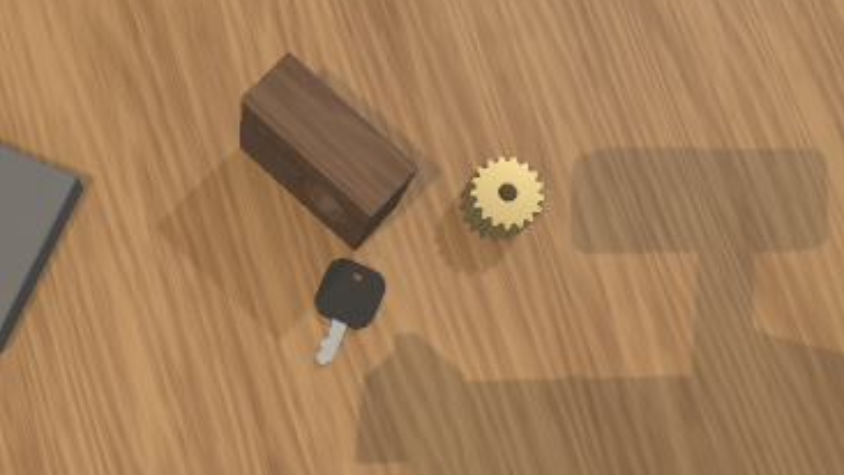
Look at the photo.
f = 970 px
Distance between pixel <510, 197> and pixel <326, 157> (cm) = 9
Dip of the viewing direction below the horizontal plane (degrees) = 72
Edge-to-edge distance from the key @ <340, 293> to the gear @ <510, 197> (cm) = 4
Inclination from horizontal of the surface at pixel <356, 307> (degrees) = 0
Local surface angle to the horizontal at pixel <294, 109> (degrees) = 0
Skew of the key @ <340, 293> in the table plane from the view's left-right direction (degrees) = 68
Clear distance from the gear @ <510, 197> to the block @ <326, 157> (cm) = 3
